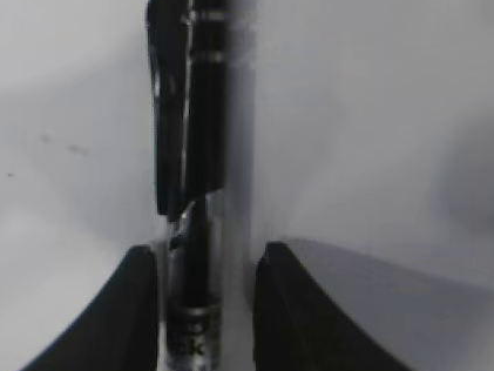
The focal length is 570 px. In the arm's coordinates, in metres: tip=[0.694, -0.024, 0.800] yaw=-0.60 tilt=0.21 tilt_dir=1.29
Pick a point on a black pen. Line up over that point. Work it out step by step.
Black pen: at (185, 15)
Spot straight below the gripper: (201, 261)
Gap right in the image ≈ -0.003 m
Gap up in the image ≈ 0.050 m
Image right, in the arm's axes = (cos(yaw), sin(yaw)) = (cos(-0.60), sin(-0.60)) = (0.825, -0.565)
Image up, in the arm's axes = (-sin(yaw), cos(yaw)) = (0.565, 0.825)
Move = gap right × image right + gap up × image up = -0.003 × (0.825, -0.565) + 0.050 × (0.565, 0.825) = (0.026, 0.043) m
Goal = tip + move = (0.694, -0.024) + (0.026, 0.043) = (0.720, 0.019) m
Distance to move = √(0.026² + 0.043²) = 0.050 m
Already lined up (within 0.02 m)? 0.050 ≥ 0.02, so no
